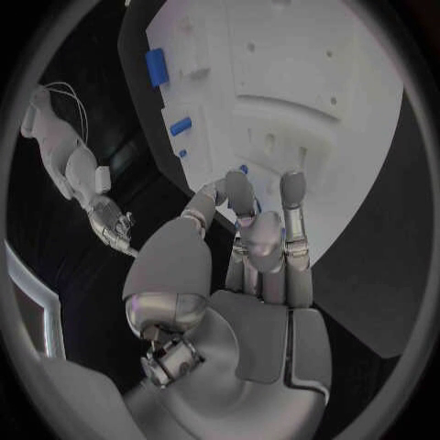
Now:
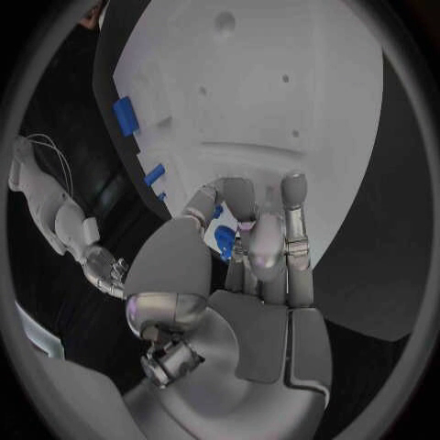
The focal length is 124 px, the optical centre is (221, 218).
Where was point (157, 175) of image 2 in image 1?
[181, 128]
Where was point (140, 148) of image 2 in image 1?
[165, 103]
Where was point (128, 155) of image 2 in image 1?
[149, 113]
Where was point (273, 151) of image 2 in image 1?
[310, 115]
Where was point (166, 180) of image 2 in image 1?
[190, 134]
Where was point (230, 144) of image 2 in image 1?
[269, 101]
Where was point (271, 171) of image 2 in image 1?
[307, 132]
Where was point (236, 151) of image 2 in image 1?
[273, 109]
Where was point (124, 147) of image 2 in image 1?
[145, 104]
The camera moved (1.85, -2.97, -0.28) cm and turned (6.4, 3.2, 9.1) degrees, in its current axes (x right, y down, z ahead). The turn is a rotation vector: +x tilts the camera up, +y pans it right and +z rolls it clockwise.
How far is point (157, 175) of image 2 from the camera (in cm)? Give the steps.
Same point in image 1: (181, 128)
Lens distortion: too large to triangulate
Depth ~ 18.3 cm
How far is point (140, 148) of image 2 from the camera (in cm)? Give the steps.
Same point in image 1: (165, 103)
Lens distortion: too large to triangulate
Depth ~ 23.3 cm
